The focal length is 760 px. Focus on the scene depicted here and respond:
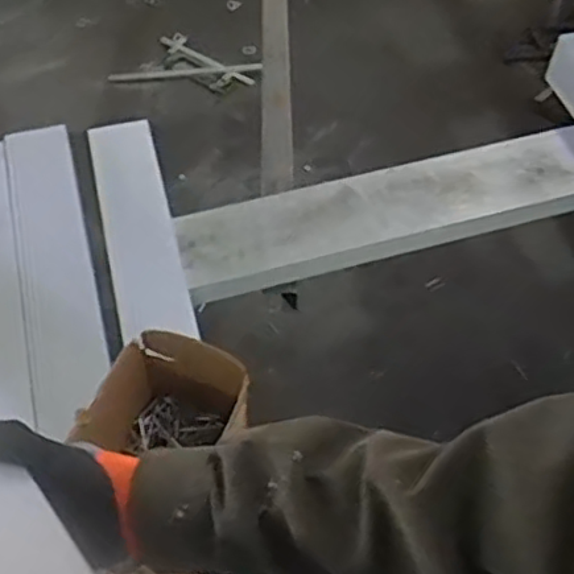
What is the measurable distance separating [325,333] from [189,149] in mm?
684

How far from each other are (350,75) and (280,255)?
4.082ft

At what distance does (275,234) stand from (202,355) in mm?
418

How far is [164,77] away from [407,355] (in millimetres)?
1135

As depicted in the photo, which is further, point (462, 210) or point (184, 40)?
point (184, 40)

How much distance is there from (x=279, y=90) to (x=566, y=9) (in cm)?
159.2

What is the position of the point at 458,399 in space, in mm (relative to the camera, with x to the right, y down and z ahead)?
(396, 258, 1814)

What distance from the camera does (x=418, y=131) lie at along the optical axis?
223.6 cm

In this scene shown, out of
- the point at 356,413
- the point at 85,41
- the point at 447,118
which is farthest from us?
the point at 85,41

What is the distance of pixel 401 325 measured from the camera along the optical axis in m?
1.86

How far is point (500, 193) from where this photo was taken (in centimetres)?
129.9

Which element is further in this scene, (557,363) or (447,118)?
(447,118)

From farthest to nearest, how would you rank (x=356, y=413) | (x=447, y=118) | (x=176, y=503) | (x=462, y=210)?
(x=447, y=118) → (x=356, y=413) → (x=462, y=210) → (x=176, y=503)

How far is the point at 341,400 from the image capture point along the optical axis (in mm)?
1788

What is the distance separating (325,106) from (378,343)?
0.87 metres

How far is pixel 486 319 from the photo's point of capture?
2.02 meters

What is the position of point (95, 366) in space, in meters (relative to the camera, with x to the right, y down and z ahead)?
(-0.241, 0.100, 0.958)

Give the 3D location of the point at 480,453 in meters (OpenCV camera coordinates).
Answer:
(0.110, 0.094, 0.448)

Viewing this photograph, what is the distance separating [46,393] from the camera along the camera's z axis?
0.91 metres

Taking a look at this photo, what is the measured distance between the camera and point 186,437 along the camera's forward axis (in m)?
0.87

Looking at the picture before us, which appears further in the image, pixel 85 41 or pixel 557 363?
pixel 85 41

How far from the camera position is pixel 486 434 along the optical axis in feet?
1.48

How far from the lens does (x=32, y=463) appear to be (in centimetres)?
51.6
